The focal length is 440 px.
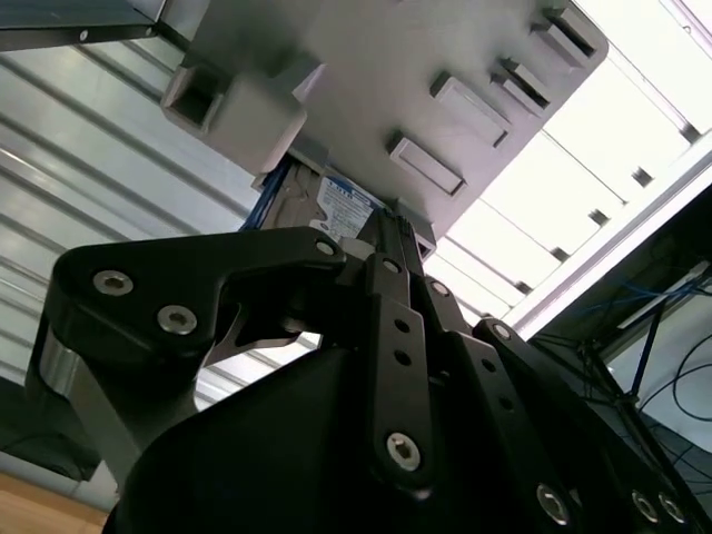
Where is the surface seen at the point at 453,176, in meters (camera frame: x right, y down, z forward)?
(0.068, -0.061, 0.305)

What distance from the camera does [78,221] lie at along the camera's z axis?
34.3 cm

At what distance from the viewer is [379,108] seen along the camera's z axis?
0.290 meters

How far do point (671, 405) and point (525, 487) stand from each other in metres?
1.580

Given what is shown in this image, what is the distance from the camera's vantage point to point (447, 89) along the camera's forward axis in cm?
27.5

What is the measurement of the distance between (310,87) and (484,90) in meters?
0.112

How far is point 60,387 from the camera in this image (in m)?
0.078

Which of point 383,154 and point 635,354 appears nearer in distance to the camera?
point 383,154

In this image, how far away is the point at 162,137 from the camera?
31.0 cm

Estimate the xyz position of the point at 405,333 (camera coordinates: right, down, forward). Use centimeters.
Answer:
(1.1, 1.5, 9.5)

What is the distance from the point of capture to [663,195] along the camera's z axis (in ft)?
1.062

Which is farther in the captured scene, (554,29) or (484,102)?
(484,102)

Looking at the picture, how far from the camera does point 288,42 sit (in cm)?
27.2

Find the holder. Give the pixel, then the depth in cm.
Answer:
(368, 68), 27.8 cm

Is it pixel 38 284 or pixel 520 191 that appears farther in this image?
pixel 38 284

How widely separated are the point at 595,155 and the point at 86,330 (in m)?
0.333

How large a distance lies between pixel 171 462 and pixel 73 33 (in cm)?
21.4

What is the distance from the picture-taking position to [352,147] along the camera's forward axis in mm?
303
